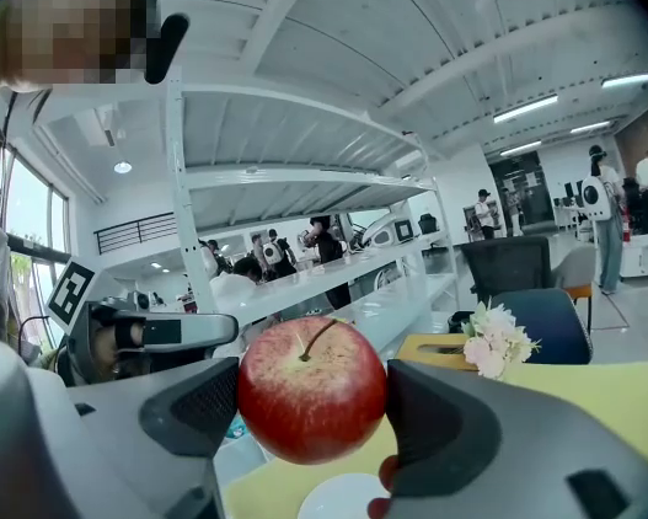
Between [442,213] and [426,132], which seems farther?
[426,132]

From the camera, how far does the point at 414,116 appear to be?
2576 mm

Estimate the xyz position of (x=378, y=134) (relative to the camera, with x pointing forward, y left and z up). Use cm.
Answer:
(123.8, -41.0, 93.0)

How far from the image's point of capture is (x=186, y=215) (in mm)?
437

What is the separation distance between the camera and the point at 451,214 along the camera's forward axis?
15.012 ft

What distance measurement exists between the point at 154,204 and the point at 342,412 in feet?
25.76

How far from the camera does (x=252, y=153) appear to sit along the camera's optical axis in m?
1.08

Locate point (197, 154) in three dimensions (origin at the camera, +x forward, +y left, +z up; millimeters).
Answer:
(862, 714, 620)

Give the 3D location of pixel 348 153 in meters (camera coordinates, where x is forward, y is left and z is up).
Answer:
(1.468, -0.215, 0.899)

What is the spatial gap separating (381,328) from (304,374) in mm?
1011

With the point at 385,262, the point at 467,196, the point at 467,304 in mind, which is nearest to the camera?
the point at 385,262

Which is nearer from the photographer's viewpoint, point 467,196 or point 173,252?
point 467,196

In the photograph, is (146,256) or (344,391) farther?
(146,256)

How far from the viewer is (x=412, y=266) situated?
2.06m

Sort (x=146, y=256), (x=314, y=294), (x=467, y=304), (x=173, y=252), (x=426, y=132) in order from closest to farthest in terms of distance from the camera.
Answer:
(x=314, y=294) → (x=467, y=304) → (x=426, y=132) → (x=146, y=256) → (x=173, y=252)

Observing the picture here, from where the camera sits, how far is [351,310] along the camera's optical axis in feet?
4.66

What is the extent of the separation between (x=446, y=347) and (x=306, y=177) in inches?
28.11

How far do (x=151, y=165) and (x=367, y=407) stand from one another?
27.280ft

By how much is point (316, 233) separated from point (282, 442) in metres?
2.26

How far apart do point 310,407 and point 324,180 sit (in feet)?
2.63

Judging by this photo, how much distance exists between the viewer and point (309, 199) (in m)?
1.11

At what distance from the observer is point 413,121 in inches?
107.43

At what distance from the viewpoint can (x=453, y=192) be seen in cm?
439.5
